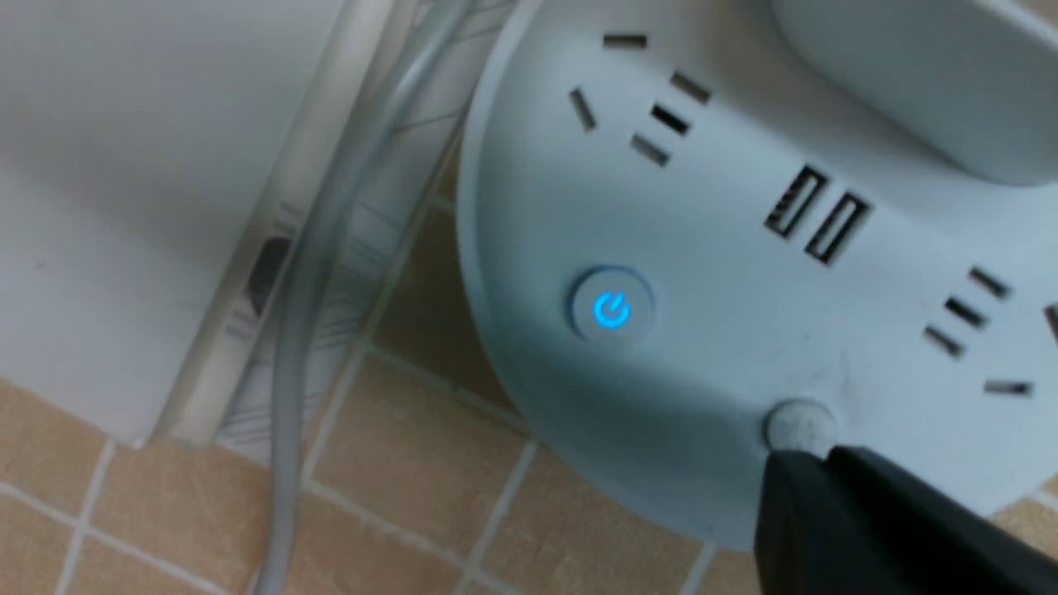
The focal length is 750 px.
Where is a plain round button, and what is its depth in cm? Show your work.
Pixel: (798, 426)
Opposite edges: (765, 421), (838, 432)
Size in pixels = sqrt((838 - 765)^2 + (432 - 421)^2) = 74 px
Real size: about 1.4 cm
Depth = focal length * real size / size in pixels = 750 * 1.4 / 74 = 14.2 cm
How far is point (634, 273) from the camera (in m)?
0.14
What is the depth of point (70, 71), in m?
0.14
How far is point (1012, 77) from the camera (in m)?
0.09
